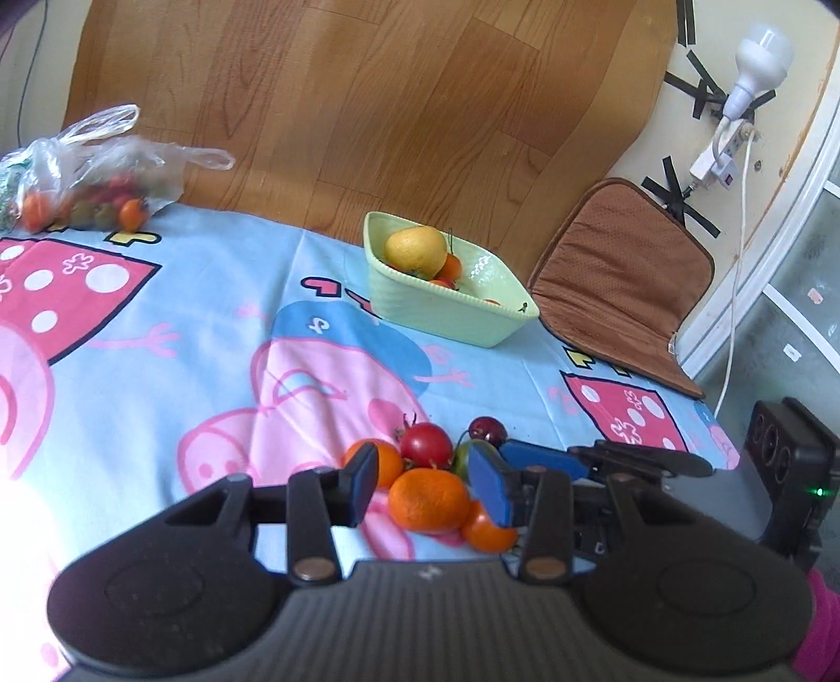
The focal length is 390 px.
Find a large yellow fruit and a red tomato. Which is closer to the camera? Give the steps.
Large yellow fruit: pixel (414, 251), depth ≈ 38.5 cm
Red tomato: pixel (425, 445), depth ≈ 22.2 cm
Comparison: 22.2 < 38.5
Answer: red tomato
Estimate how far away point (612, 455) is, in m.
0.225
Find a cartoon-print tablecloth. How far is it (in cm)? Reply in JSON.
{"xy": [158, 334], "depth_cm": 21.7}
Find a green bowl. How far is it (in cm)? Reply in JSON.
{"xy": [451, 315], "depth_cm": 34.2}
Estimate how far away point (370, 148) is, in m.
0.423
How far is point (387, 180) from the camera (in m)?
0.459
